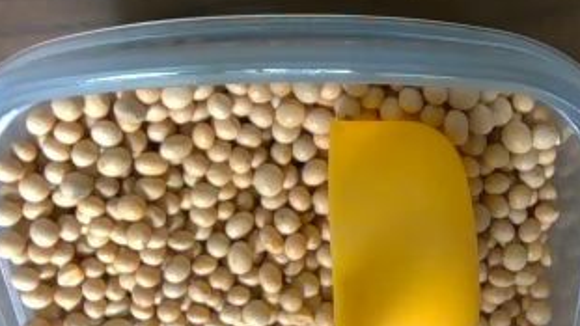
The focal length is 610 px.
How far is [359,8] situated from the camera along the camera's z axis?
182mm

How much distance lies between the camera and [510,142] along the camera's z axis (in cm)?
13.8

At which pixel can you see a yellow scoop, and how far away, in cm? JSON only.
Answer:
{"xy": [403, 248], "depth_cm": 13.0}

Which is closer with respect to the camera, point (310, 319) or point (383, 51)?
point (383, 51)

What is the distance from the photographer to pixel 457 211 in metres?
0.13

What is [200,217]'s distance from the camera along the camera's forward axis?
0.509 ft

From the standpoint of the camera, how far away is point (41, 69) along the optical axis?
131mm

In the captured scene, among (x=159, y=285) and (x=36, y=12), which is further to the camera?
(x=36, y=12)

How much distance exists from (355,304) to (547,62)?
0.213ft

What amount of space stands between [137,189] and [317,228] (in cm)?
4.5

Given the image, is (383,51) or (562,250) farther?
(562,250)

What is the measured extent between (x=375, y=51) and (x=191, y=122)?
0.05 metres

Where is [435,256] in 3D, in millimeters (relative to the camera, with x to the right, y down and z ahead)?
(32, 21, 131)

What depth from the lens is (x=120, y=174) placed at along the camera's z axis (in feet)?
0.48

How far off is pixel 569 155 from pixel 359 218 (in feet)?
0.17

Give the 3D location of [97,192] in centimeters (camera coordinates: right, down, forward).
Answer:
(-4.5, 0.7, 15.0)

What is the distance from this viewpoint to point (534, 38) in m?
0.18

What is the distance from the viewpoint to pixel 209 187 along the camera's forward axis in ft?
0.50
